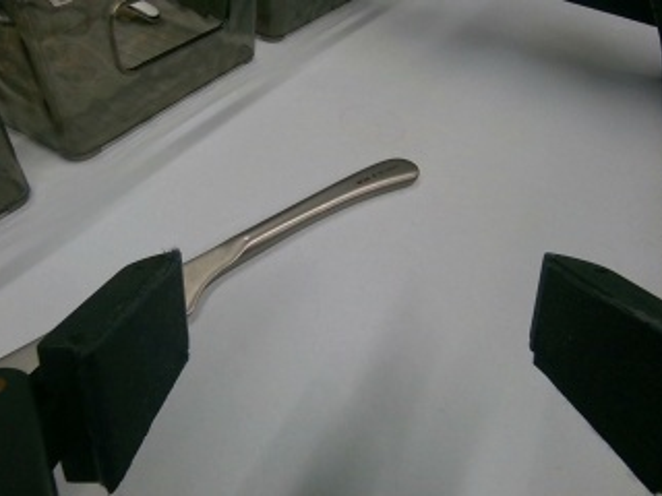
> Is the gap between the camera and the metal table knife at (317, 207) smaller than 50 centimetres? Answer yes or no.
Yes
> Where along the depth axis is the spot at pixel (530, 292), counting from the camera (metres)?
About 0.198 metres from the camera.
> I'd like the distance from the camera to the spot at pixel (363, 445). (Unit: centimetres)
It's 14.2 centimetres away.
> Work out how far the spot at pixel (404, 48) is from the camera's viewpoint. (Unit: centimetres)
I'd estimate 34.7 centimetres.
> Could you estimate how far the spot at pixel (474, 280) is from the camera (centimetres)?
Depth: 19.7 centimetres.
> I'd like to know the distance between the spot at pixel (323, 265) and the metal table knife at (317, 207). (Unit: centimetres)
Just about 3.3 centimetres.
